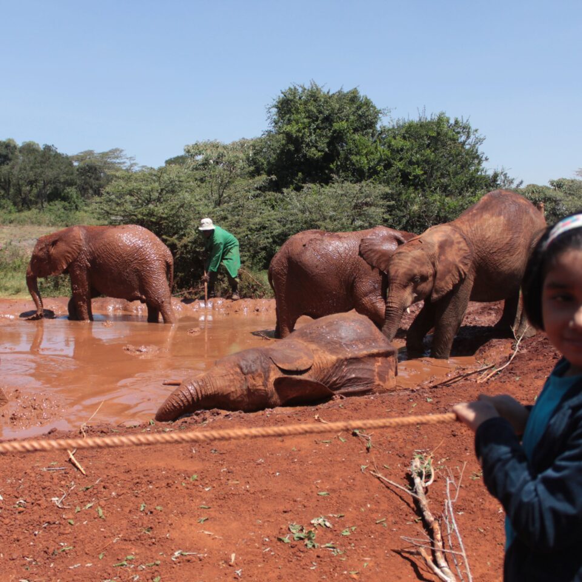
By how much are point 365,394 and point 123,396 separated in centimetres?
238

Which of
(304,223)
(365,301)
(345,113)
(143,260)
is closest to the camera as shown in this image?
(365,301)

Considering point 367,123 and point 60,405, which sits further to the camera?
point 367,123

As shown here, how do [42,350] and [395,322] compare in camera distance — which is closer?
[395,322]

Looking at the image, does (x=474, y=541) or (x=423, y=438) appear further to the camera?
(x=423, y=438)

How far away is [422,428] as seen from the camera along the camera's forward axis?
162 inches

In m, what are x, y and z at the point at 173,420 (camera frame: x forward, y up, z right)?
(5.27, -1.08, -0.98)

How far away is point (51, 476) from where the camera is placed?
11.2 feet

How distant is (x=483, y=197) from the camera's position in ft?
29.2

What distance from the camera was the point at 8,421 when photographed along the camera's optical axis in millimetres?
5414

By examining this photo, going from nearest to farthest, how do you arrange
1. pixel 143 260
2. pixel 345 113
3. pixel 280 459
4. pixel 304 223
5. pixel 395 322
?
pixel 280 459 → pixel 395 322 → pixel 143 260 → pixel 304 223 → pixel 345 113

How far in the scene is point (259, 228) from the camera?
17.0m

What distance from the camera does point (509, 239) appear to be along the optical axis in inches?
327

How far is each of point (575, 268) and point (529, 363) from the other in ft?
16.5

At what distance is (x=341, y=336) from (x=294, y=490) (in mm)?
2868

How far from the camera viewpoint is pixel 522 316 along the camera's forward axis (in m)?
9.06

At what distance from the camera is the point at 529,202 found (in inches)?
347

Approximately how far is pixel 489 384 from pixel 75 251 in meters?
8.39

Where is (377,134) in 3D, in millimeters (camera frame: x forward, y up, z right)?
(22406, 5565, 3068)

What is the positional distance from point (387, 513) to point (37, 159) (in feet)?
127

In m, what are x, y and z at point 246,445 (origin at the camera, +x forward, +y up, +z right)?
(3.88, -0.95, -0.27)

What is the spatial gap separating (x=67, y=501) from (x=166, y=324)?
8.25 meters

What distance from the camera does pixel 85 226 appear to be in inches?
463
